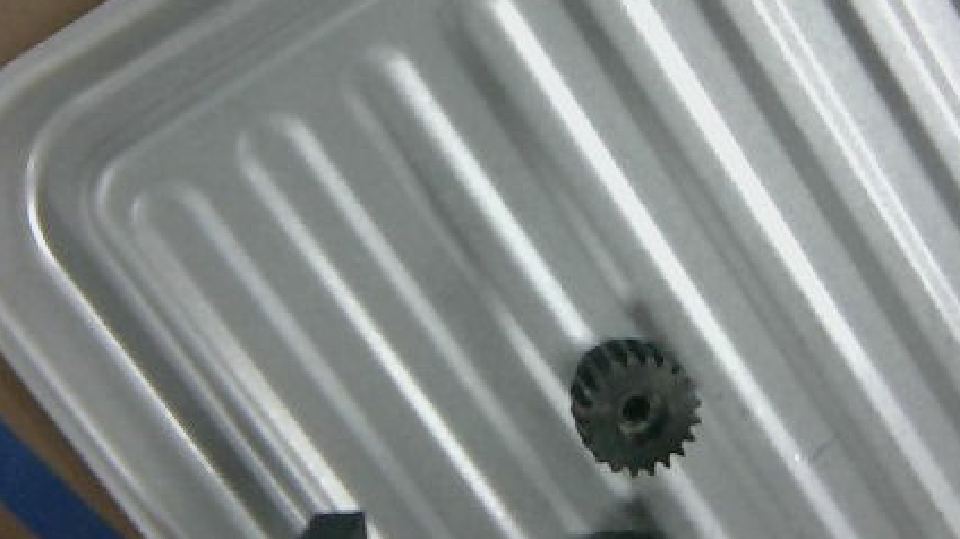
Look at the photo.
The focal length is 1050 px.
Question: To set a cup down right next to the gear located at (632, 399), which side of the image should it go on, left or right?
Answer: Right

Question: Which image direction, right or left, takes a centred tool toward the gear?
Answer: Right

